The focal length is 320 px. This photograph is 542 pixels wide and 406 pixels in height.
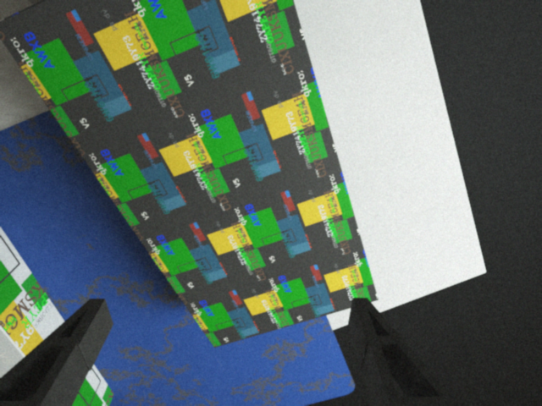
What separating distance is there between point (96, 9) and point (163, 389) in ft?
1.131

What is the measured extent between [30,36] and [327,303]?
0.223 m

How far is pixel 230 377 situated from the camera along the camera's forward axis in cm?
33.4

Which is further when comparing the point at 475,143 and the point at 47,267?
the point at 475,143

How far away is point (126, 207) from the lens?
7.32 inches

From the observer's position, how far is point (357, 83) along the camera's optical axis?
20.3cm

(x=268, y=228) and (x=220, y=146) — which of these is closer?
(x=220, y=146)

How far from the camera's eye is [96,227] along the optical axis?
0.242 meters

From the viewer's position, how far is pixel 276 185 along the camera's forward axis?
0.601 feet

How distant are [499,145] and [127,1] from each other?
1030 millimetres

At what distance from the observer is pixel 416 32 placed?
190 mm

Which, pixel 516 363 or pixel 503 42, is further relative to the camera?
pixel 516 363

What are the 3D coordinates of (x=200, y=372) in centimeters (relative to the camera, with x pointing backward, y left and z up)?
(-32.8, 7.2, -17.2)

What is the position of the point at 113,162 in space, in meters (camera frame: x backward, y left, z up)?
(-0.173, 0.084, 0.022)

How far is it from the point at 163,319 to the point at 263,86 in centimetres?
22.9

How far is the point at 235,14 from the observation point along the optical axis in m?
0.143

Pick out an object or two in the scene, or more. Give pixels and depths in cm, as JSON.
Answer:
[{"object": "box", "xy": [206, 150], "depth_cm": 17.2}]

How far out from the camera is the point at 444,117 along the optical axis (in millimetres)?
215
